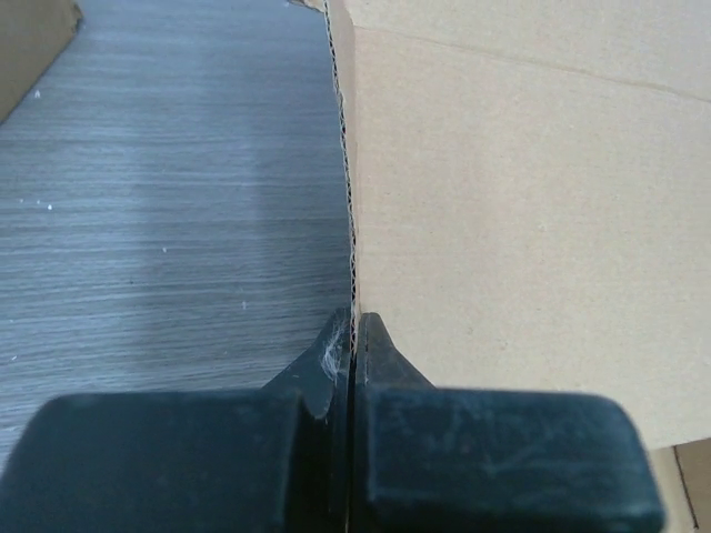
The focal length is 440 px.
distance from camera to the surface at <616, 148>?
=> About 34.1cm from the camera.
I'd like the distance from the camera to the surface at <420, 354>.
=> Its depth is about 27.9cm.
Compute the depth of the surface at <494, 330> in camera coordinates.
=> Close to 28.9cm.
Of the two, the surface at <160, 208> and the surface at <504, 84>, which is closest to the camera?
=> The surface at <160, 208>, it seems.
the depth at the surface at <596, 298>?
=> The depth is 31.3cm.
Please determine how far apart the surface at <596, 298> and the surface at <160, 208> are.
=> That's roughly 30.0cm.
What is the distance between the camera and the surface at <654, 230>?
=> The depth is 34.0cm.
